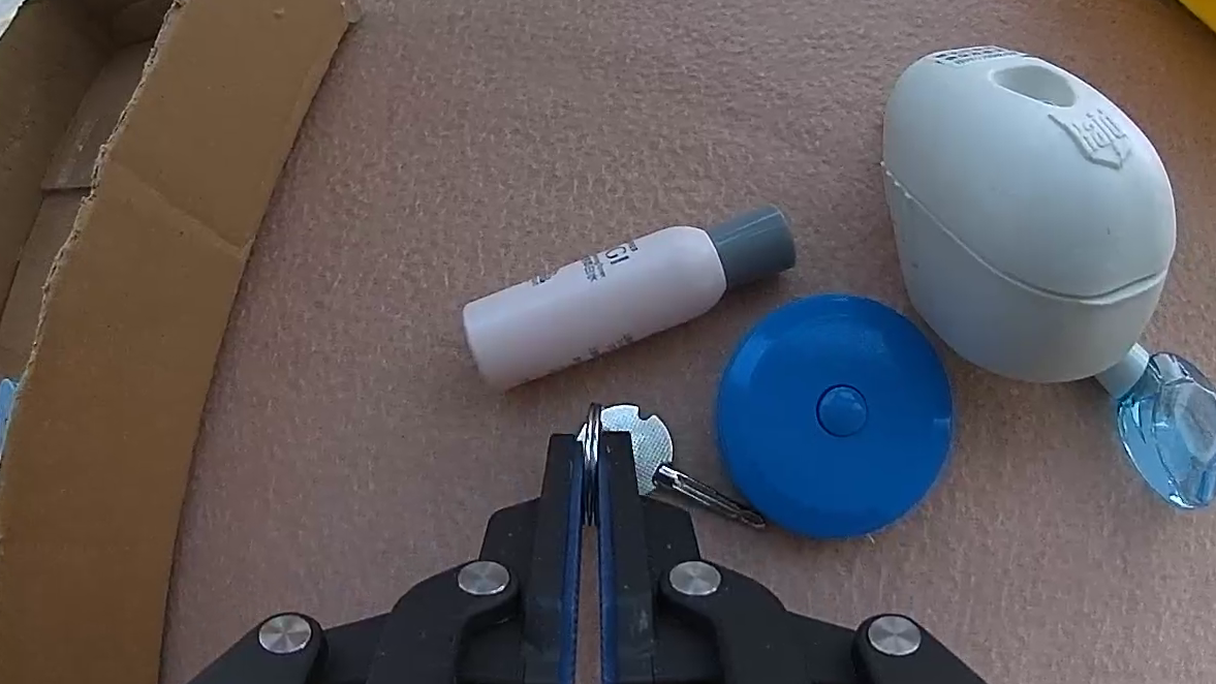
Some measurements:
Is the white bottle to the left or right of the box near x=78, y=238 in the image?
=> right
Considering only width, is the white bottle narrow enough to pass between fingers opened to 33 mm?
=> yes
